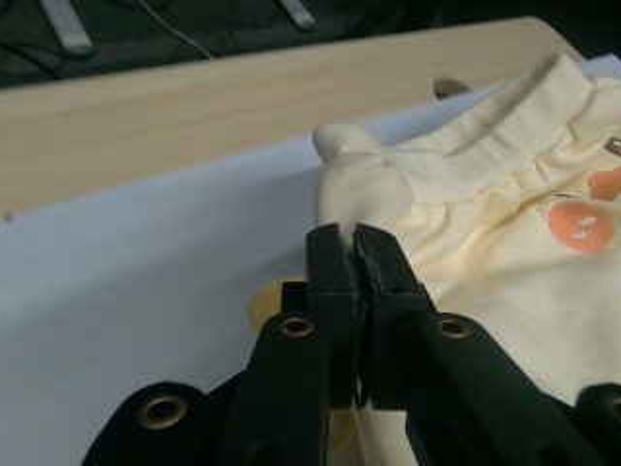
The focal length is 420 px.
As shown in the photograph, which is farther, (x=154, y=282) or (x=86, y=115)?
(x=86, y=115)

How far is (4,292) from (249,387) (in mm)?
167

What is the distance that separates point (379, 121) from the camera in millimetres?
300

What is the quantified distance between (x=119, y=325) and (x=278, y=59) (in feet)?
0.786

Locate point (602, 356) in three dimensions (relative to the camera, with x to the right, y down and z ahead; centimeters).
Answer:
(13.3, 5.6, 19.1)

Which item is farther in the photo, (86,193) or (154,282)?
(86,193)

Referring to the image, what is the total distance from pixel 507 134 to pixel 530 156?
0.017 m

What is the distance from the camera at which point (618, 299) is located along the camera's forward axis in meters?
0.202

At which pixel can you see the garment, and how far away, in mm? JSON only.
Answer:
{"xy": [521, 241], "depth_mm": 212}

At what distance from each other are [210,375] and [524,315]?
145 mm

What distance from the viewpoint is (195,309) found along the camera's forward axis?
0.643ft

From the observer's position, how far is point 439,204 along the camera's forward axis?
193 mm

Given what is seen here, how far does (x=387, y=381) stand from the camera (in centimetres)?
8.0

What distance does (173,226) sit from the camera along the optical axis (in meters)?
0.213

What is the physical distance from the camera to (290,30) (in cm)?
145.3

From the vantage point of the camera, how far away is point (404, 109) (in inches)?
12.39

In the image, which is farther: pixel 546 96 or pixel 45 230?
pixel 546 96

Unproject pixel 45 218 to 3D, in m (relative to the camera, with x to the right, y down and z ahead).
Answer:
(-0.124, -0.007, 0.196)
